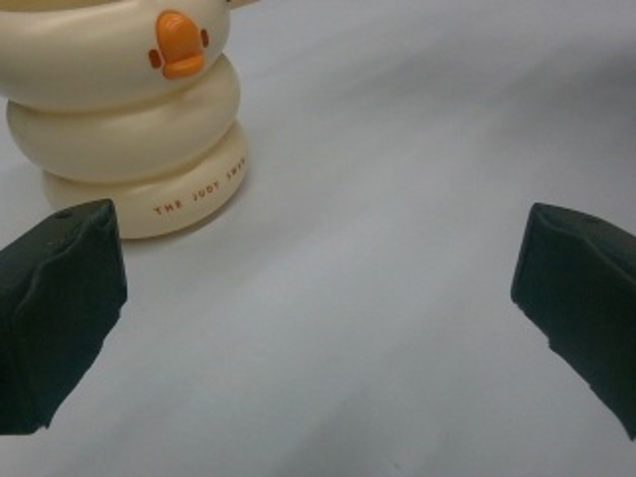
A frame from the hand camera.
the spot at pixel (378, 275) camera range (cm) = 18.4
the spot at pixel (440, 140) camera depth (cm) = 26.6
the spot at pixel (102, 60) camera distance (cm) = 14.1
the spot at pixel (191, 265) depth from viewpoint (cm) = 18.8
